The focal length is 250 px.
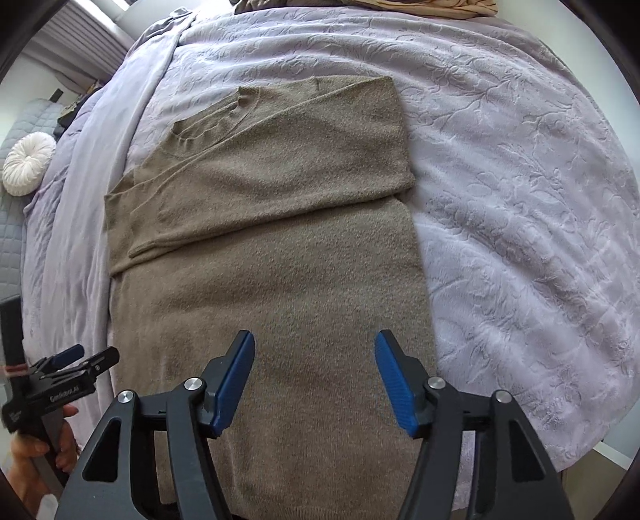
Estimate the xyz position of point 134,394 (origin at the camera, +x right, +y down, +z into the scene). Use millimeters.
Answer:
(-64, 43, 61)

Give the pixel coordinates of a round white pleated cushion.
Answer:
(28, 164)

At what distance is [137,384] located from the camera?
0.23 metres

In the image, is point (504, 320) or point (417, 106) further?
point (417, 106)

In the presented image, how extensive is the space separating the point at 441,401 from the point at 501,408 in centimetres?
2.4

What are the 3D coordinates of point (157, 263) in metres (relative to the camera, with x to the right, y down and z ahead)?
(-0.192, -0.012, 0.256)

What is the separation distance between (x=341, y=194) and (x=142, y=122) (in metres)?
0.48

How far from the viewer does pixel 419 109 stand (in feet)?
0.66

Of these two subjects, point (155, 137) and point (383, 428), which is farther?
point (155, 137)

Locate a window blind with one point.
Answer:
[88,44]

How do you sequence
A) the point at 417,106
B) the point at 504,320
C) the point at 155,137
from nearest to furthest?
the point at 504,320 < the point at 417,106 < the point at 155,137

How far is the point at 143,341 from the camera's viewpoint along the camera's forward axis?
232 mm

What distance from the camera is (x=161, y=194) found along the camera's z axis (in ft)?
0.88

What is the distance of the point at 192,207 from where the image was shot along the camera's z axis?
9.62 inches

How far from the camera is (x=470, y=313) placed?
0.16 meters

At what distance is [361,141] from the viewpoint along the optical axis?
0.20m

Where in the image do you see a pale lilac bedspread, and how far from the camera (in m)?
(520, 200), 0.159 m

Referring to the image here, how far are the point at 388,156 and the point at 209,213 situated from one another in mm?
183

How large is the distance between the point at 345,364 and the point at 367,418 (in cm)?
4.7

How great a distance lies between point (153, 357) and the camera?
0.22 metres
